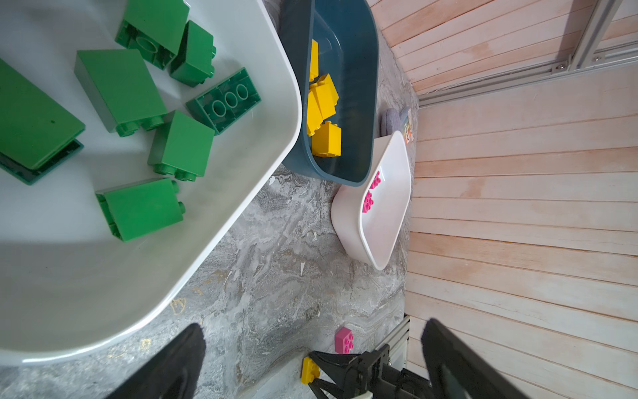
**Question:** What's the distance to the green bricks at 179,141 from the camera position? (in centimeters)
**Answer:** 16.7 cm

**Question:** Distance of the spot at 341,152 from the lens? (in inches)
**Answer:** 14.6 in

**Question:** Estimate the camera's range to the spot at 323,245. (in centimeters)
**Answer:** 37.3 cm

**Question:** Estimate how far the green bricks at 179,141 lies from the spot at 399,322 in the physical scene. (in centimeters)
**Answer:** 76.3 cm

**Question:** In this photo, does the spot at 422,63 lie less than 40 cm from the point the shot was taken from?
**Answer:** no

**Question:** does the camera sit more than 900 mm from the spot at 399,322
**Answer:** no

